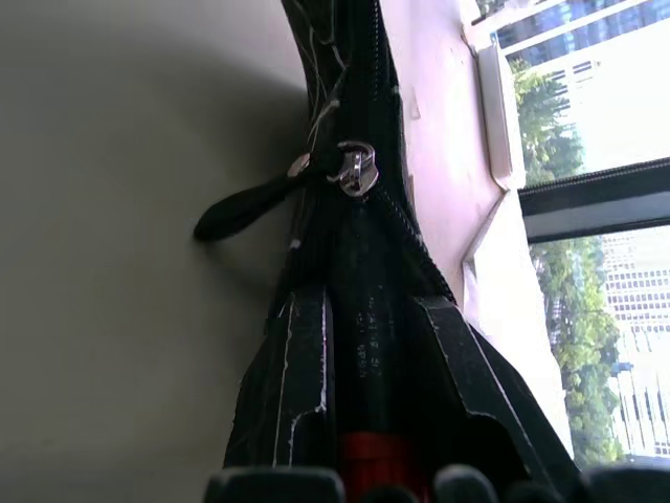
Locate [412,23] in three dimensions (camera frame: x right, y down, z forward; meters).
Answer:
(0.078, -0.212, 0.381)

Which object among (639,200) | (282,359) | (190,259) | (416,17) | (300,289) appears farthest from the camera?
(639,200)

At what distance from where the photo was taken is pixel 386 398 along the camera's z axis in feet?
0.238

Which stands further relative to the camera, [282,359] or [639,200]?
[639,200]

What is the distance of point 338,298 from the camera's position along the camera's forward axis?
0.089 m

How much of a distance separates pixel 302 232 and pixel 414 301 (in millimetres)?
35

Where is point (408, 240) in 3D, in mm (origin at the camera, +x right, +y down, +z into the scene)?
(19, -3, 98)

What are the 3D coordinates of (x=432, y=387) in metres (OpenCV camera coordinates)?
(0.017, 0.022, 0.066)

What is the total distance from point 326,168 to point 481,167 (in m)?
0.452

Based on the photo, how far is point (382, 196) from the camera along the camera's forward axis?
10.0 centimetres

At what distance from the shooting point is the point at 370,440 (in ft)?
0.225

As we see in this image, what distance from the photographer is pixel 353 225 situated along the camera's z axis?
0.098m

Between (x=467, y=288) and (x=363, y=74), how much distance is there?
0.910ft

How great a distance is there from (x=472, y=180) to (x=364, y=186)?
15.64 inches

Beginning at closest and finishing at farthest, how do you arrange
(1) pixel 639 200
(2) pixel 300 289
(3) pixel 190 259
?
(2) pixel 300 289
(3) pixel 190 259
(1) pixel 639 200

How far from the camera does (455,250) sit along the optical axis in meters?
0.365

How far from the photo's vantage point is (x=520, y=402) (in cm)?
6.0

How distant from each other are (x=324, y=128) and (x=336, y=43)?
2.4 cm

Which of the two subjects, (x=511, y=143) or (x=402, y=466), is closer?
(x=402, y=466)

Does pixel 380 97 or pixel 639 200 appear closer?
pixel 380 97

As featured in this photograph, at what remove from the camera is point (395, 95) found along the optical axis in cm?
11.0

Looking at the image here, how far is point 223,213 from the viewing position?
0.416 ft
